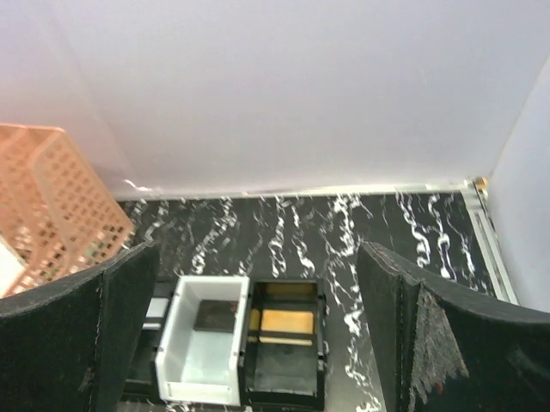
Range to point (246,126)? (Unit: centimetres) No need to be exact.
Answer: About 67 centimeters.
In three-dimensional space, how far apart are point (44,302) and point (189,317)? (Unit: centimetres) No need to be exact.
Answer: About 53 centimeters, straight-line.
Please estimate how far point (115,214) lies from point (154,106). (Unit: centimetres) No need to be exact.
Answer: Approximately 25 centimeters.
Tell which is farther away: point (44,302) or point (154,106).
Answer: Farther: point (154,106)
